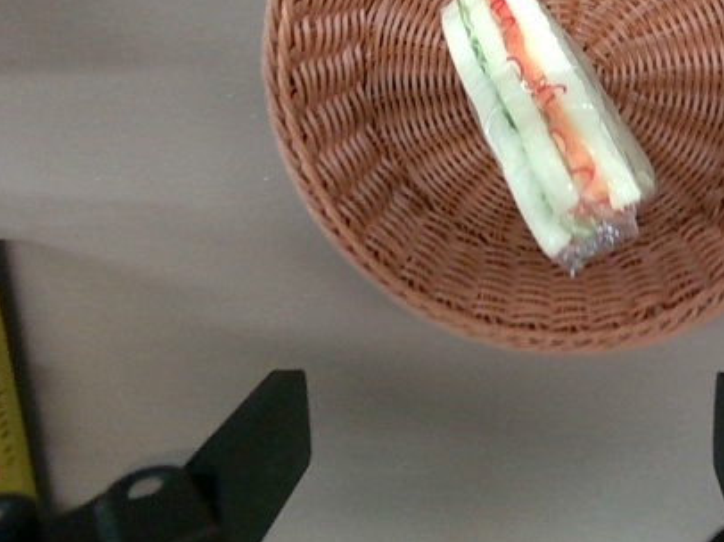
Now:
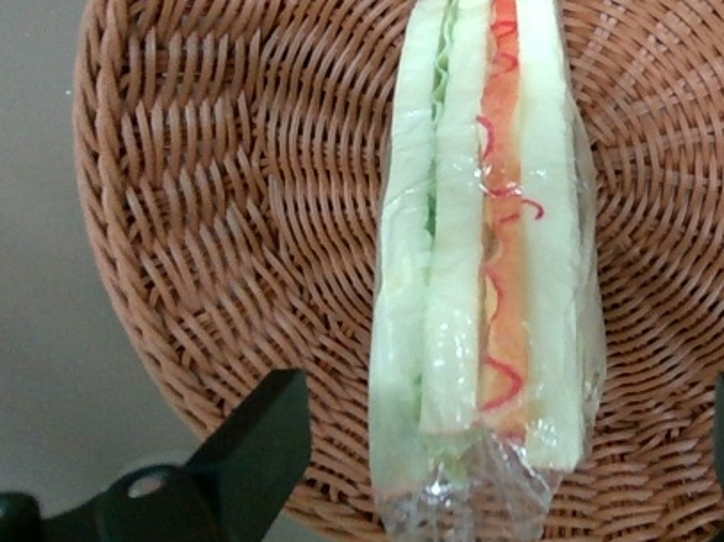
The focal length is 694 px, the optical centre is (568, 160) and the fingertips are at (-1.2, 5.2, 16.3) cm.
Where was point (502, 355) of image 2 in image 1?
[578, 164]
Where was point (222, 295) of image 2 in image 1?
[416, 245]
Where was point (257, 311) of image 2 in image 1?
[440, 247]
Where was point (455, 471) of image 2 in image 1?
[582, 225]
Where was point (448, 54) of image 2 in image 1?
[474, 34]
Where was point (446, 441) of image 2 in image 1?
[571, 214]
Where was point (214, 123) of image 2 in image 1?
[362, 148]
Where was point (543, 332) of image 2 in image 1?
[592, 142]
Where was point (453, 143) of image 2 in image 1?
[502, 78]
